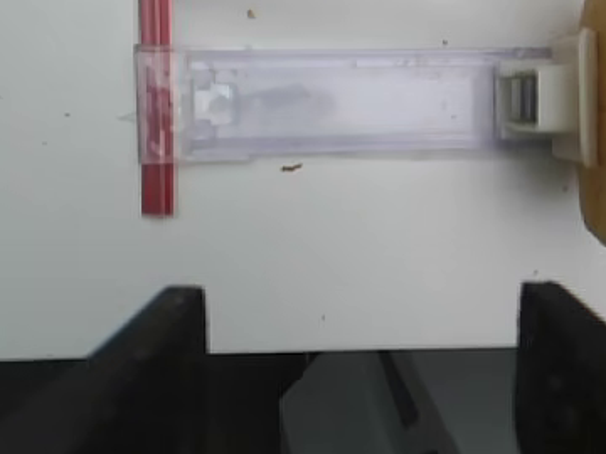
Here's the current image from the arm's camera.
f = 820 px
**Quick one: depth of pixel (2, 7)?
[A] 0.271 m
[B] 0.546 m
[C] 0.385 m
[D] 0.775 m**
A

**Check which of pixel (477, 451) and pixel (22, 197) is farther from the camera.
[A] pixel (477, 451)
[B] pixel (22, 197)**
A

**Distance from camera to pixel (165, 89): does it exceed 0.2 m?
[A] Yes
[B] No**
A

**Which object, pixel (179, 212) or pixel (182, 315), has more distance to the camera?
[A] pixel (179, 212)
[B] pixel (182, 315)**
A

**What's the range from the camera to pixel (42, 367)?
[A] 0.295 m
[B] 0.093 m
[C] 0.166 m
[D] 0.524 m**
A

